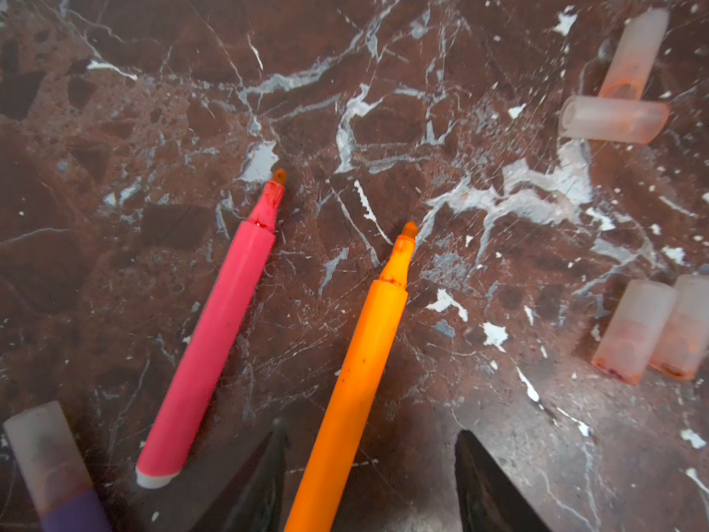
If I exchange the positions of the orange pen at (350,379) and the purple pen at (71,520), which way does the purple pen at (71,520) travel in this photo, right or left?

Right

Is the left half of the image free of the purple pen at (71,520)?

No

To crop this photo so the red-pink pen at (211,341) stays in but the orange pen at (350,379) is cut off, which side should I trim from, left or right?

Right

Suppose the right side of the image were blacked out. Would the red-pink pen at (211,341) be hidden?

No

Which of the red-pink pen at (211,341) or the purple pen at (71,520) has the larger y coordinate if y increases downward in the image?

The purple pen

